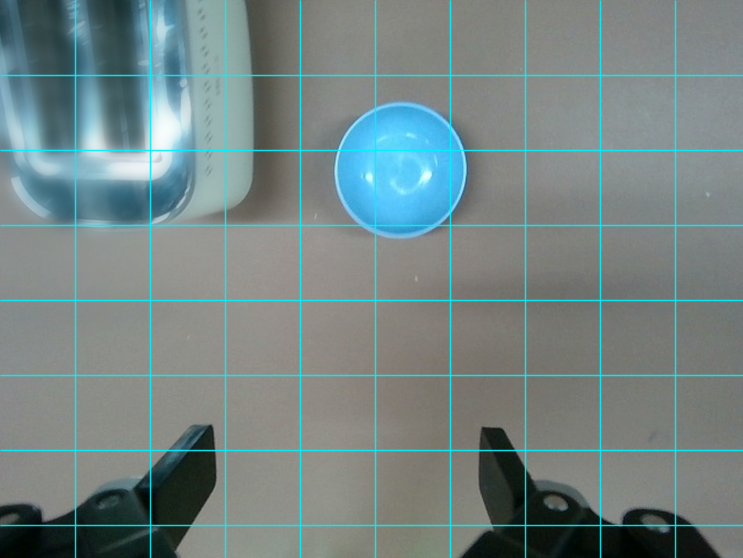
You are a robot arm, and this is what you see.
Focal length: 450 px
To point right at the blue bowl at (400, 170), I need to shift 38 mm to the right and 158 mm up.
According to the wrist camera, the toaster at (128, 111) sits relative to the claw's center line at 188 mm up.
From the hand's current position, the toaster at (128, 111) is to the left.
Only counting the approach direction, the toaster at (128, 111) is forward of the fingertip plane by 228 mm.
